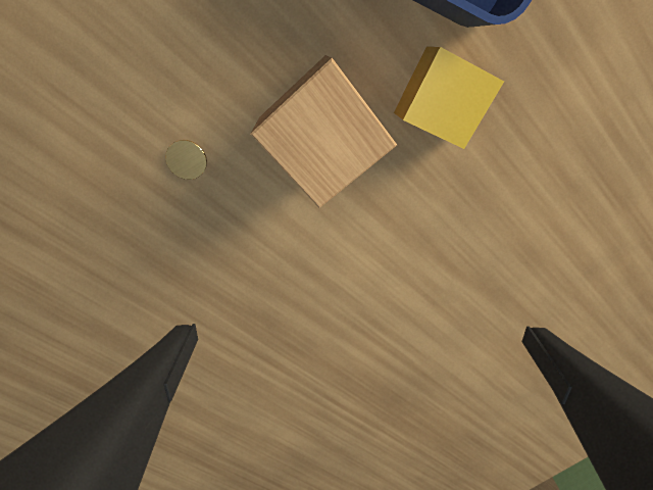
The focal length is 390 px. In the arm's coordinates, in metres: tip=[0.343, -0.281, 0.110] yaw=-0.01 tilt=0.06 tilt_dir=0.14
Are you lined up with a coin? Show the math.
Coin: at (186, 159)
Where the gripper would land: (330, 188)
Gap right in the image ≈ -0.079 m
Gap up in the image ≈ 0.018 m
Image right, in the arm's axes = (cos(yaw), sin(yaw)) = (cos(-0.01), sin(-0.01)) = (1.000, -0.010)
Image up, in the arm's axes = (-sin(yaw), cos(yaw)) = (0.010, 1.000)
Move = gap right * image right + gap up * image up = -0.079 * (1.000, -0.010) + 0.018 * (0.010, 1.000) = (-0.079, 0.019) m
Target = tip + move = (0.343, -0.281) + (-0.079, 0.019) = (0.264, -0.262) m
Distance to move = sqrt((-0.079)^2 + 0.019^2) = 0.081 m
Lined up (within 0.02 m)? 0.081 >= 0.02, so no
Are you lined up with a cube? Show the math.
Cube: at (322, 133)
Where the gripper would land: (330, 188)
Gap right in the image ≈ -0.006 m
Gap up in the image ≈ 0.040 m
Image right, in the arm's axes = (cos(yaw), sin(yaw)) = (cos(-0.01), sin(-0.01)) = (1.000, -0.010)
Image up, in the arm's axes = (-sin(yaw), cos(yaw)) = (0.010, 1.000)
Move = gap right * image right + gap up * image up = -0.006 * (1.000, -0.010) + 0.040 * (0.010, 1.000) = (-0.006, 0.040) m
Target = tip + move = (0.343, -0.281) + (-0.006, 0.040) = (0.337, -0.241) m
Distance to move = sqrt((-0.006)^2 + 0.040^2) = 0.040 m
Lined up (within 0.02 m)? 0.040 >= 0.02, so no
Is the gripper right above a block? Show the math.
Block: at (447, 96)
Where the gripper would land: (330, 188)
Gap right in the image ≈ 0.053 m
Gap up in the image ≈ 0.053 m
Image right, in the arm's axes = (cos(yaw), sin(yaw)) = (cos(-0.01), sin(-0.01)) = (1.000, -0.010)
Image up, in the arm's axes = (-sin(yaw), cos(yaw)) = (0.010, 1.000)
Move = gap right * image right + gap up * image up = 0.053 * (1.000, -0.010) + 0.053 * (0.010, 1.000) = (0.054, 0.052) m
Target = tip + move = (0.343, -0.281) + (0.054, 0.052) = (0.397, -0.229) m
Distance to move = sqrt(0.054^2 + 0.052^2) = 0.075 m
Lined up (within 0.02 m)? 0.075 >= 0.02, so no
